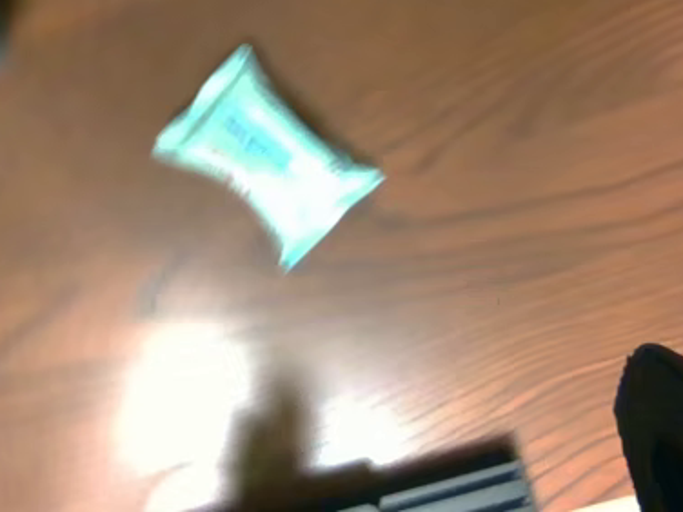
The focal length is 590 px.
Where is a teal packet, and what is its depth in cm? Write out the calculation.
Position in the image: (238, 138)
Edge pixels: (198, 97), (332, 227)
Size in pixels = √((332 - 198)² + (227 - 97)²) = 187 px
True size ≈ 12.6 cm
Distance = focal length · true size / size in pixels = 590 · 12.6 / 187 = 39.8 cm
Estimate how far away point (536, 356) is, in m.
0.417
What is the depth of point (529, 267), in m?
0.413
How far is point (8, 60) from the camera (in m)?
0.428
